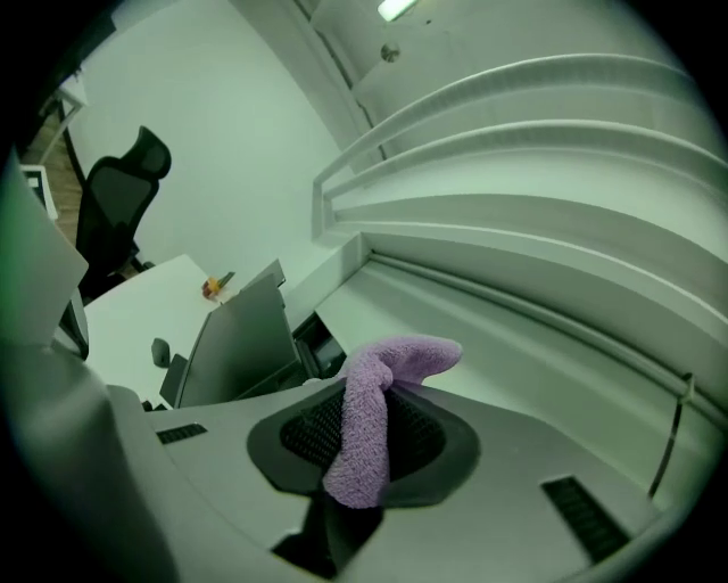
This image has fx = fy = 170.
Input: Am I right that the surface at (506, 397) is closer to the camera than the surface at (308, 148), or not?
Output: yes
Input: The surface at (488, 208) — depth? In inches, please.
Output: 23.5
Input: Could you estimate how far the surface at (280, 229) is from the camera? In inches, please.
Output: 64.7
